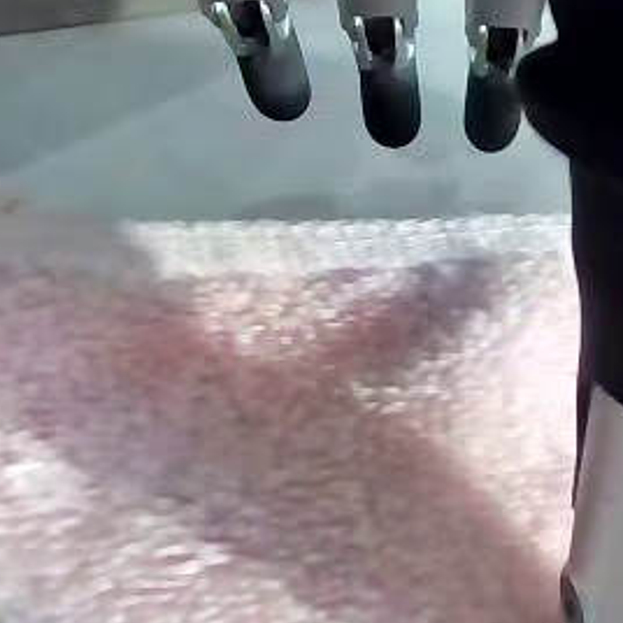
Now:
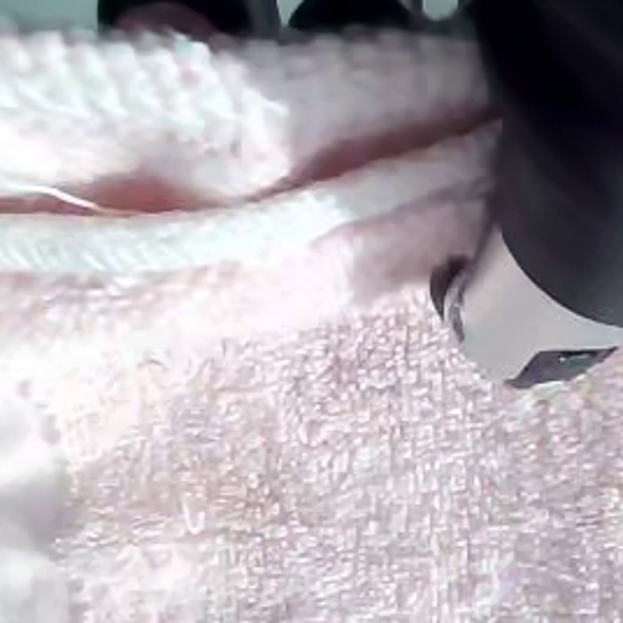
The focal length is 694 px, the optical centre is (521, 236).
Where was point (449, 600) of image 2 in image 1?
out of view
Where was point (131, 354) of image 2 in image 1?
out of view
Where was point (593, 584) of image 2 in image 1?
out of view
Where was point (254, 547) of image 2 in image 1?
out of view
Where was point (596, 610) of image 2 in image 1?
out of view
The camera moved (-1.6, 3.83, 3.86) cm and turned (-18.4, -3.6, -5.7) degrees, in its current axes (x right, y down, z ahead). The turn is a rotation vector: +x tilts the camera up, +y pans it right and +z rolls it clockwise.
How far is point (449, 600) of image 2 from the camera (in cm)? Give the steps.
In image 1: out of view, so can't triangulate
Depth by eye: about 12.8 cm
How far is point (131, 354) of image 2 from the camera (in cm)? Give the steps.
In image 1: out of view, so can't triangulate
Depth by eye: about 12.9 cm
